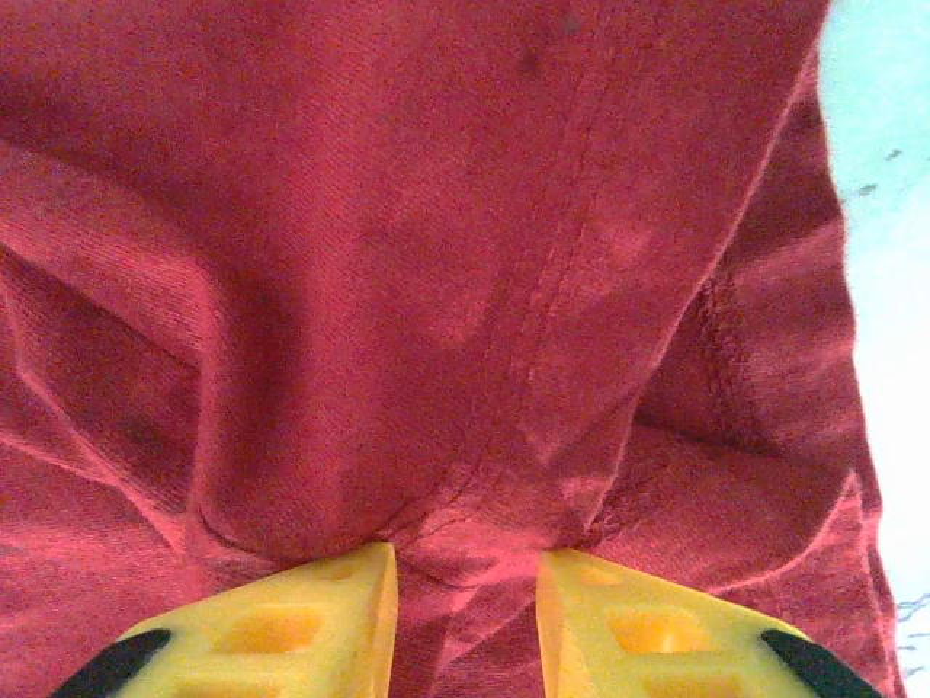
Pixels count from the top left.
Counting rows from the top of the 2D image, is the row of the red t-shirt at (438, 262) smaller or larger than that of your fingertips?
smaller
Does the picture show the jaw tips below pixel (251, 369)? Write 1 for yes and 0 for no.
1
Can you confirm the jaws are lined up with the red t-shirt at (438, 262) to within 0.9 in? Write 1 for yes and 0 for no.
0
